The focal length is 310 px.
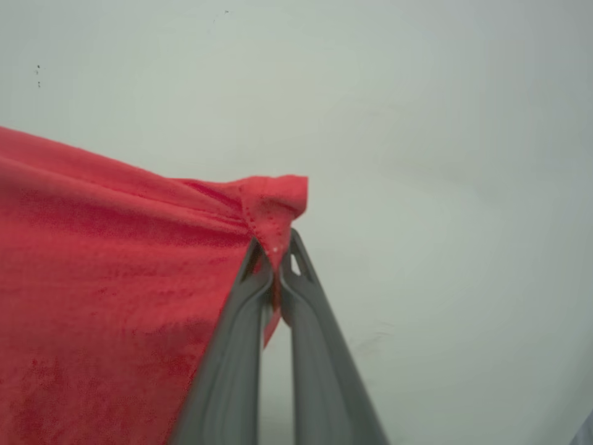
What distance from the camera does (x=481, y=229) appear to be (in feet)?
1.81

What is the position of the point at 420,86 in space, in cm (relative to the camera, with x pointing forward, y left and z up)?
(49.4, -19.7, 21.9)

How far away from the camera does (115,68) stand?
46.3cm

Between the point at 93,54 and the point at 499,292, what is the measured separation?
82.8cm

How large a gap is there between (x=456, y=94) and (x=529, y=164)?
174 millimetres

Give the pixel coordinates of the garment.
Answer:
[65,259]

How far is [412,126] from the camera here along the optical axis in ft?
1.66

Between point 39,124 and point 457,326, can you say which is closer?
point 39,124

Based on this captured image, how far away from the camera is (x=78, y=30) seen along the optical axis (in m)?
0.45

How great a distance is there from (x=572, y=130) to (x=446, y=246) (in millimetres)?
277

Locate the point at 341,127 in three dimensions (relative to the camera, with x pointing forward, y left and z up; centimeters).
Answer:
(50.0, -7.3, 15.6)

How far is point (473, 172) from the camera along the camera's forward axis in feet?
1.73

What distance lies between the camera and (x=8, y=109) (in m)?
0.46

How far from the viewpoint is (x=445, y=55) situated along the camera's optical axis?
1.601 ft

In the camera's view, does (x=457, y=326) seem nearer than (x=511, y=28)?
No

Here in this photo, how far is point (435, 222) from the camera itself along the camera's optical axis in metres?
0.55

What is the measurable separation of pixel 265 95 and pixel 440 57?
28.3cm
